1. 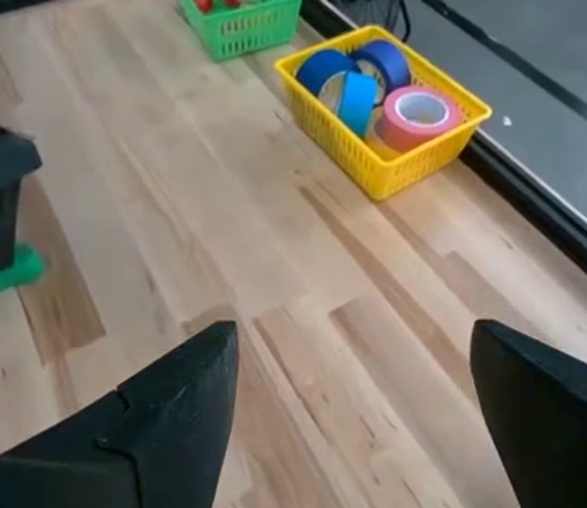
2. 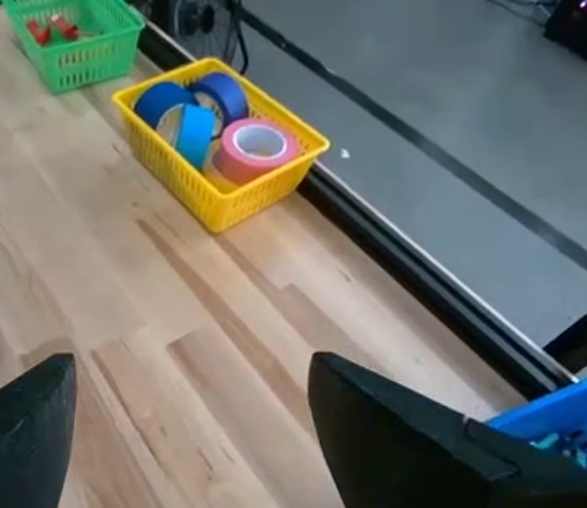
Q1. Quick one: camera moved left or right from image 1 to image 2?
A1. right

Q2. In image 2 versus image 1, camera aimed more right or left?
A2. right

